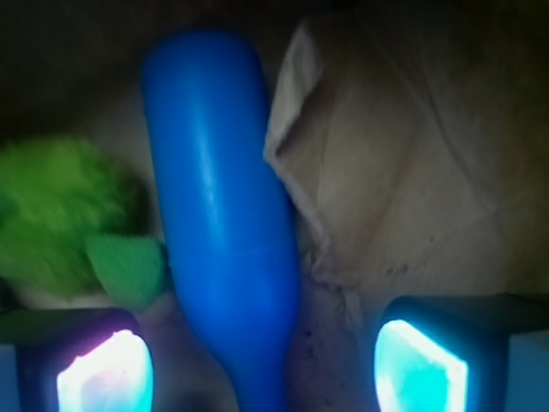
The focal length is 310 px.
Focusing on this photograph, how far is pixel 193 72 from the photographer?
0.289ft

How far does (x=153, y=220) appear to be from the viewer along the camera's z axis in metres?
0.108

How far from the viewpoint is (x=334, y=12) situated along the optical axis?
0.103m

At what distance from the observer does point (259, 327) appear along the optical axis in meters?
0.084

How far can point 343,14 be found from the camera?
0.103 meters
